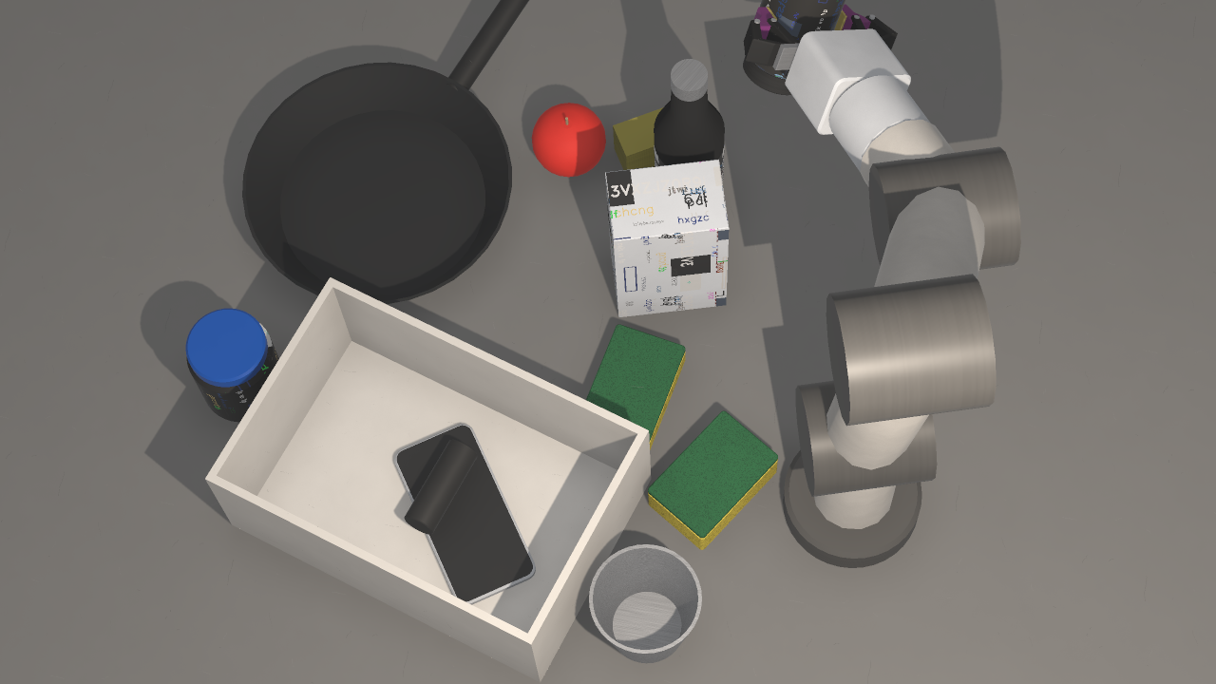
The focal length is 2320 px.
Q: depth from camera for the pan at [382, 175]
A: 2.10m
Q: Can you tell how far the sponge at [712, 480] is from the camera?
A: 1.94m
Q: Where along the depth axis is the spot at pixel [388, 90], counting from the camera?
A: 2.11m
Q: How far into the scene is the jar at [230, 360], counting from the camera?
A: 1.94m
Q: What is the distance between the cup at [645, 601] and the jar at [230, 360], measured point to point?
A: 0.40m
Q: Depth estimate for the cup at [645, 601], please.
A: 1.94m
